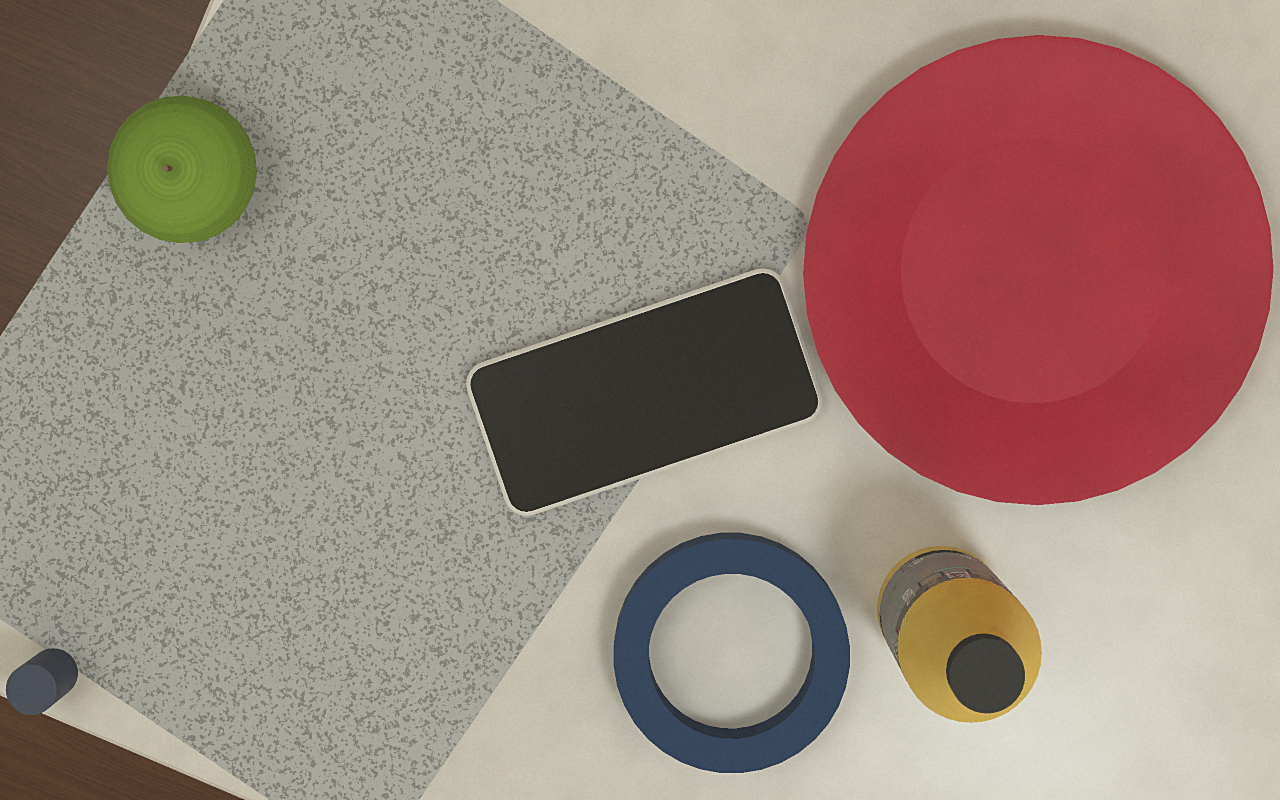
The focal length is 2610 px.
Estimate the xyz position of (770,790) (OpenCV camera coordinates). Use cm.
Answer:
(6.1, 18.2, 121.7)

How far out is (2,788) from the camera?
1.984 m

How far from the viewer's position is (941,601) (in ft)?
3.546

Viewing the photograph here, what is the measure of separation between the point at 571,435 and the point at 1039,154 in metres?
0.249

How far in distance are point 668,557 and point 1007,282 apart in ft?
0.655

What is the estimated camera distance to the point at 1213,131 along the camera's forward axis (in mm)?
1175

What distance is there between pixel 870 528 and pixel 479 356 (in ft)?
0.648

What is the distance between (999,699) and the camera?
1036 mm

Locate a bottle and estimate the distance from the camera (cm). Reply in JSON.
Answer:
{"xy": [958, 634], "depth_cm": 105.8}

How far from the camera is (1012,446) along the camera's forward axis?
119.2 centimetres

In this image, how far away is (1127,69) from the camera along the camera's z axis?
1.173 m

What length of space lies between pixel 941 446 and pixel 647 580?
147mm

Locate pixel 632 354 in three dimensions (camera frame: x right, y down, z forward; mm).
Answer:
(-3, -21, 1194)

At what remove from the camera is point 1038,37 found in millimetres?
1171

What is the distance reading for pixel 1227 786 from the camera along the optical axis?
121.5 cm

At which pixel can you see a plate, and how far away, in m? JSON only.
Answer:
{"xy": [1038, 270], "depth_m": 1.193}
